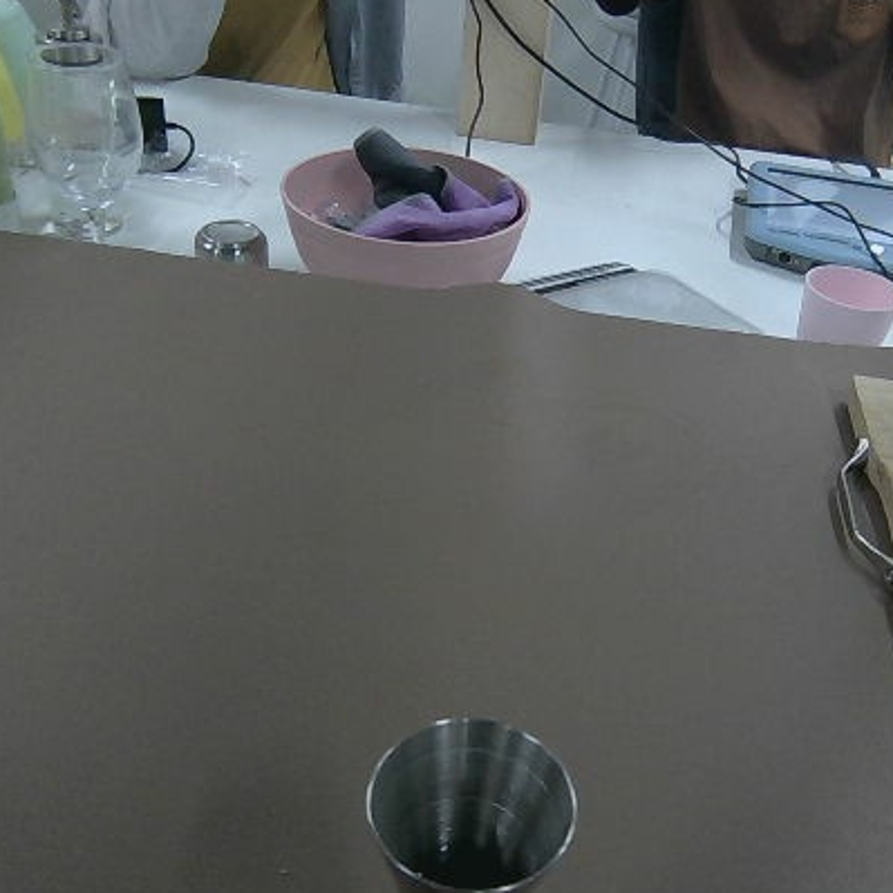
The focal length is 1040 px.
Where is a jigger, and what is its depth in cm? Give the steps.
Pixel: (468, 795)
Endpoints: (386, 857), (558, 857)
Apparent span = 558 - 386 = 172 px
Physical span ≈ 4.2 cm
Distance = focal length · physical span / apparent span = 1040 · 4.2 / 172 = 25.4 cm
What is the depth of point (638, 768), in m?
0.391
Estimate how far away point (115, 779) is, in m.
0.362
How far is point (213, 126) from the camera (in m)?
1.139
